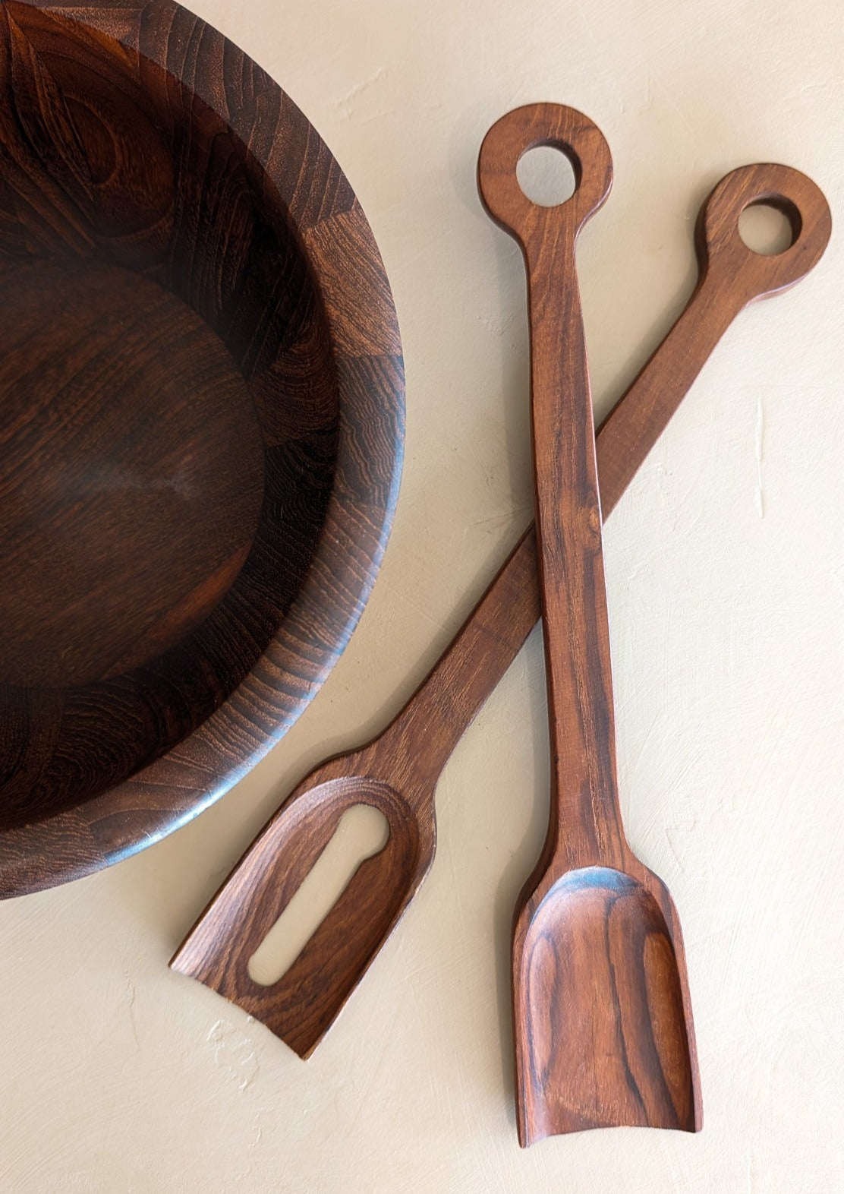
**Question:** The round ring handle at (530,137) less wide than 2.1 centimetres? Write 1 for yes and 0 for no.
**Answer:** 0

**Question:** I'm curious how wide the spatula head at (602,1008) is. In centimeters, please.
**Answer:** roughly 5.4 centimetres

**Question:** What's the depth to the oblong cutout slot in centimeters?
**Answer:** roughly 41.7 centimetres

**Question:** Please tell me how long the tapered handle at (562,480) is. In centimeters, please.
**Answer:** roughly 23.2 centimetres

